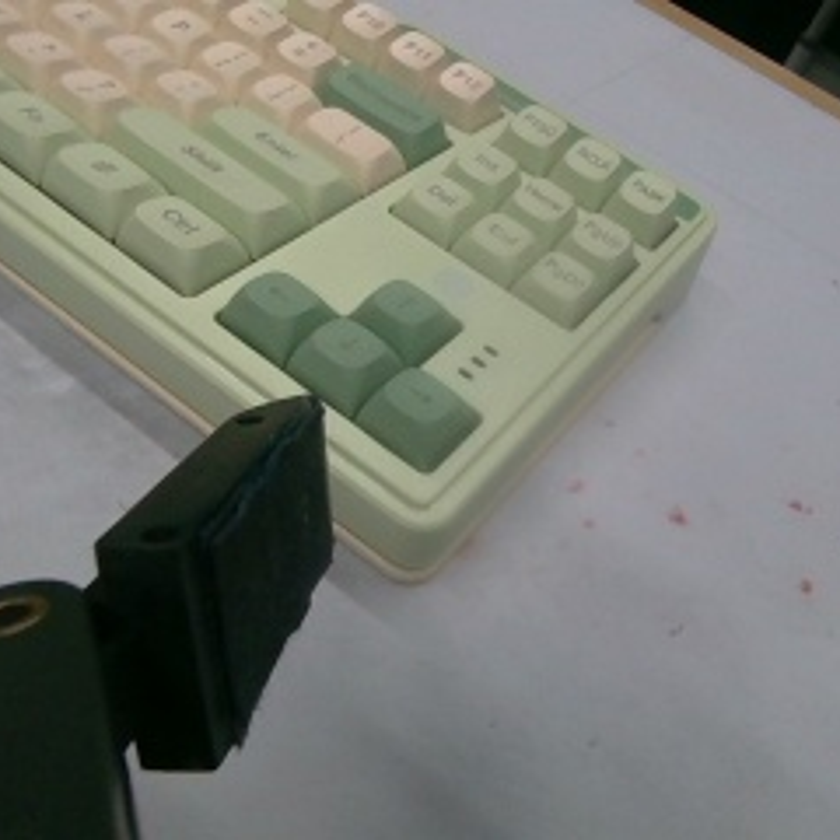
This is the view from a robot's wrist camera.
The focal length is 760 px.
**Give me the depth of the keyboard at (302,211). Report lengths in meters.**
It's roughly 0.18 meters from the lens.

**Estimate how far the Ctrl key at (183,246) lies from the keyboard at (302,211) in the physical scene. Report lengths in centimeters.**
About 3 centimeters apart.

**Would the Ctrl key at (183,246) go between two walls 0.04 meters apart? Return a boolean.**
true

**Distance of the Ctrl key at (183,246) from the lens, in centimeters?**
16 centimeters from the camera.

